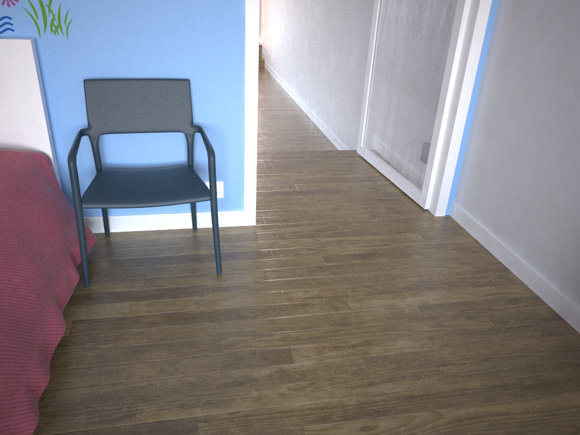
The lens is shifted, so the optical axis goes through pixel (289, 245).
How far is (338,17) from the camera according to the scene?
4.17m

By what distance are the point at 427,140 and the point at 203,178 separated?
3.79 ft

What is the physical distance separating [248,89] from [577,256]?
4.58ft

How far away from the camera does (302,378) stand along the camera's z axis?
59.0 inches

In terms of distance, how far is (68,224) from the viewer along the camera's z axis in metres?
1.80

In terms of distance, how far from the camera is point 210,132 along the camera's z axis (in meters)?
2.13

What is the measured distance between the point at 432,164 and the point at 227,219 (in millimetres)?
1051

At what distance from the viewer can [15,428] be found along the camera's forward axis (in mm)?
1119

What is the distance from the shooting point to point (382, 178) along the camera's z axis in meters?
2.99

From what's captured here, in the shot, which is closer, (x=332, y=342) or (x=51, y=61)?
(x=332, y=342)

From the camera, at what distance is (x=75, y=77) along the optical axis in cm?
192

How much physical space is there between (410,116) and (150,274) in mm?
1608

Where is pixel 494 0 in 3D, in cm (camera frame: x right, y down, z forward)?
(86, -102, 210)

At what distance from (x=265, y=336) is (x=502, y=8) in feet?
5.46

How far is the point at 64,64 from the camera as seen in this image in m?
1.89

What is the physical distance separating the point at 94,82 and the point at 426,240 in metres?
1.55

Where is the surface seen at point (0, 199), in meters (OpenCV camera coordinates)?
(-0.87, -0.14, 1.51)

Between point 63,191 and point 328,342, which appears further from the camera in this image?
point 63,191

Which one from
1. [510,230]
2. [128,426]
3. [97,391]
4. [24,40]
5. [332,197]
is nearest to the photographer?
[128,426]

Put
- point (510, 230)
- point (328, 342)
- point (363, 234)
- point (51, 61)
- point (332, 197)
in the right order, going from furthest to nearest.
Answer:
point (332, 197) → point (363, 234) → point (510, 230) → point (51, 61) → point (328, 342)

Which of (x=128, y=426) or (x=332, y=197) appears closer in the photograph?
(x=128, y=426)

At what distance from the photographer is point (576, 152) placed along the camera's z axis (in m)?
1.74

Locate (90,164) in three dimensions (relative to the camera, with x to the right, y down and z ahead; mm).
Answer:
(-829, -336, 2089)
